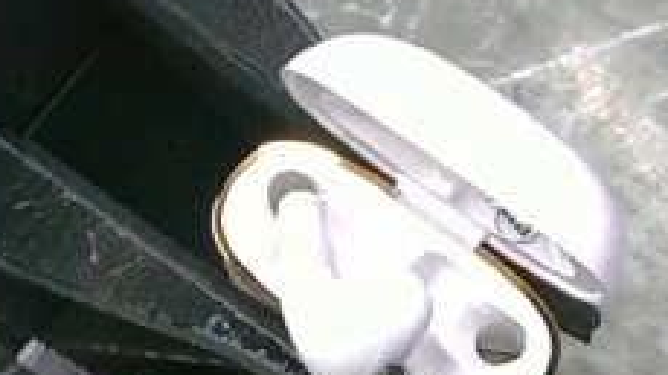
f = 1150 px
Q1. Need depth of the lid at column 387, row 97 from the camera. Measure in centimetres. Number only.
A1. 14.8

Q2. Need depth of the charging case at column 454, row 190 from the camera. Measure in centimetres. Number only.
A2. 15.6

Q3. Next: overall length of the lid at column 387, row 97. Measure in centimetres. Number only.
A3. 4.9

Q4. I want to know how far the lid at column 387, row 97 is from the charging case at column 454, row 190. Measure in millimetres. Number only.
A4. 16

